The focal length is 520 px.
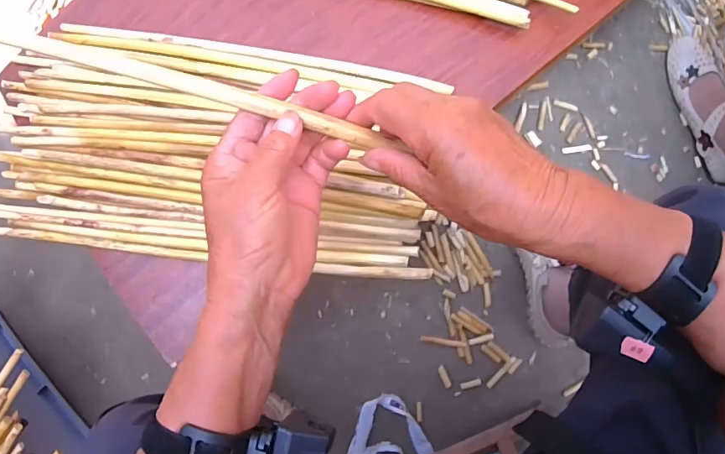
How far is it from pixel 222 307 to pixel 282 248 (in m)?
0.045

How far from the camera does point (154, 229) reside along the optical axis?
0.512m

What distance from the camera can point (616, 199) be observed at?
0.261 metres

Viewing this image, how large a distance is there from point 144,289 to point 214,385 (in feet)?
0.973

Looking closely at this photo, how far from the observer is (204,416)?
25.7 cm

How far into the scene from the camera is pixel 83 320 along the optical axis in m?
0.735

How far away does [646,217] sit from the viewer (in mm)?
255

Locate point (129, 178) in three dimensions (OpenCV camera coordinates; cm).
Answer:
(-24.1, -5.1, 49.7)

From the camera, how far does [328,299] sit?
2.342 feet

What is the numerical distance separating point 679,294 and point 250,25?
486 millimetres

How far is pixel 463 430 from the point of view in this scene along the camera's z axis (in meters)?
0.699

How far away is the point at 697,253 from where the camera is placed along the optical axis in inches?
9.64

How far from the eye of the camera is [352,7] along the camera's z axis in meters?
0.531

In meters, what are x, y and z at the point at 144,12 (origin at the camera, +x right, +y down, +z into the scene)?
(-0.256, -0.254, 0.533)

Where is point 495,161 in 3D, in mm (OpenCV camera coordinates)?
(68, -33, 258)
